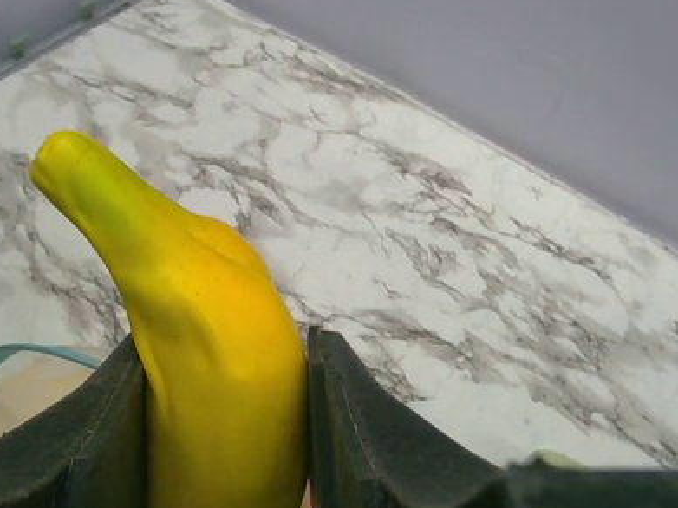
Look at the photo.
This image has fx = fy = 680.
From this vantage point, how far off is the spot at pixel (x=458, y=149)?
I'd say 70.0 centimetres.
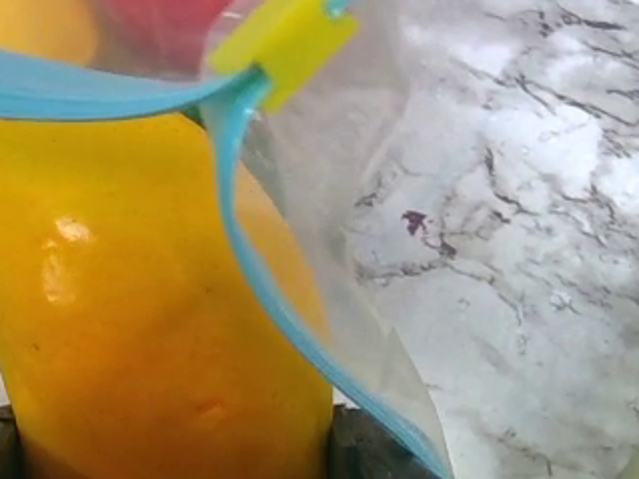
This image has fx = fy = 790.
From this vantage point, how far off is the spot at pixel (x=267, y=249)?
I'd say 12.0 centimetres.
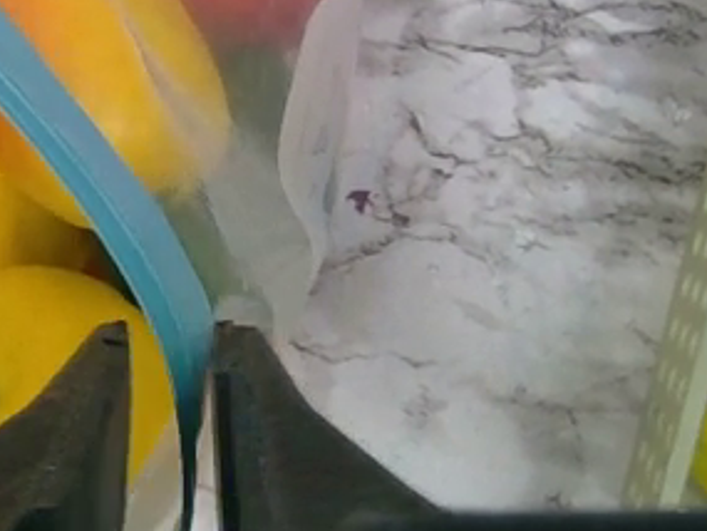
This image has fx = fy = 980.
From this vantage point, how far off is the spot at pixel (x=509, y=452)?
I'd say 37.9 centimetres.
